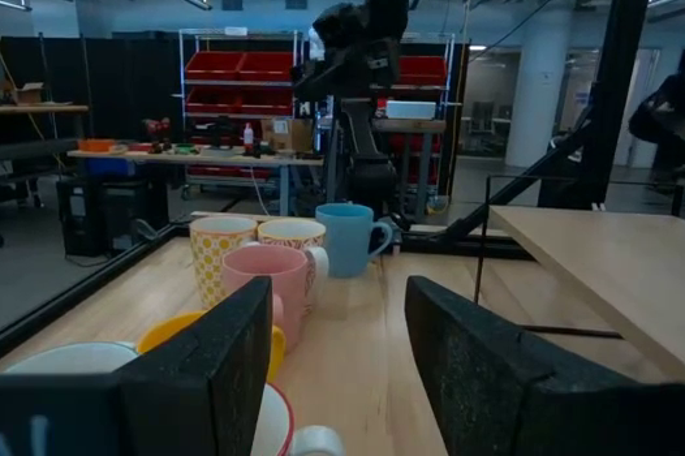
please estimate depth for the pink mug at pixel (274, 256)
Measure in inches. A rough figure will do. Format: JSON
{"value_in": 19}

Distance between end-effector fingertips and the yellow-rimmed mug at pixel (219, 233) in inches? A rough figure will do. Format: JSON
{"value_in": 16}

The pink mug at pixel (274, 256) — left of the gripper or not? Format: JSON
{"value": true}

